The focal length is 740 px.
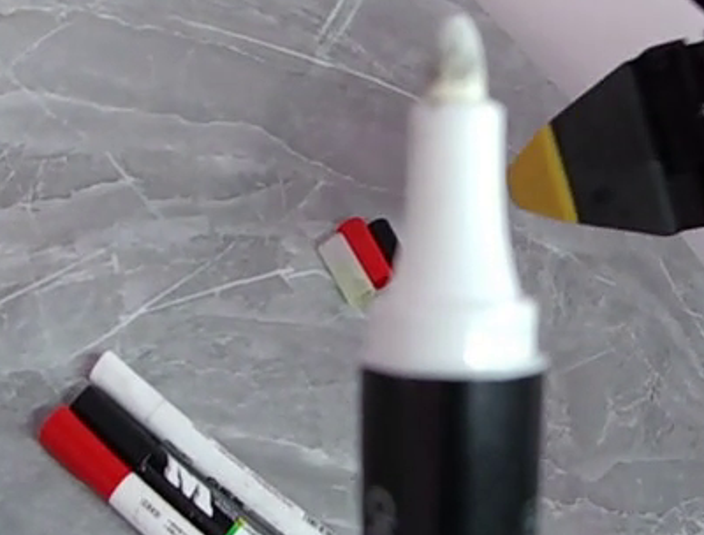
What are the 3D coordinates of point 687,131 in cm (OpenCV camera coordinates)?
(10.8, -4.8, 22.2)

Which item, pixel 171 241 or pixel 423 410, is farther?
pixel 171 241

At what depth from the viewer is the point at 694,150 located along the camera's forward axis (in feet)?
0.728

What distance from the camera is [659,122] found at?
0.224 metres

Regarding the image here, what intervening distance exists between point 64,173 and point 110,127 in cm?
4.4

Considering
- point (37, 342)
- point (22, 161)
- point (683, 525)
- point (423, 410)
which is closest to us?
point (423, 410)

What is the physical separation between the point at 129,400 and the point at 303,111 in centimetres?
23.7

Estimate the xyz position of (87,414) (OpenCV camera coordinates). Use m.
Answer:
(-0.105, 0.054, 0.271)

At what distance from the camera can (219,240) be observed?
0.367 meters

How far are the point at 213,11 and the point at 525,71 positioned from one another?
29.9 centimetres

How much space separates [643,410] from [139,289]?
316 mm

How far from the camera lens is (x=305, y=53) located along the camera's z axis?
49.9cm

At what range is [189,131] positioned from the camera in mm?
405

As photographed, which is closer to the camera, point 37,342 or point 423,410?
point 423,410

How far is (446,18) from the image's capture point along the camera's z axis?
2.071ft

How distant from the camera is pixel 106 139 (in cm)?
37.2

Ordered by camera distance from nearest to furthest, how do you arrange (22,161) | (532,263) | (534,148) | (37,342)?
1. (534,148)
2. (37,342)
3. (22,161)
4. (532,263)

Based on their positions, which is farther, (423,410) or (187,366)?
(187,366)

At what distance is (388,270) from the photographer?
0.391 m

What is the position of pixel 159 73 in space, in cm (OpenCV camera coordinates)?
(-11.7, -11.8, 42.2)

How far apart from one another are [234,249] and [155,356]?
0.255 feet

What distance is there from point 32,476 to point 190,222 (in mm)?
155

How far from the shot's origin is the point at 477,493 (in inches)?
1.91
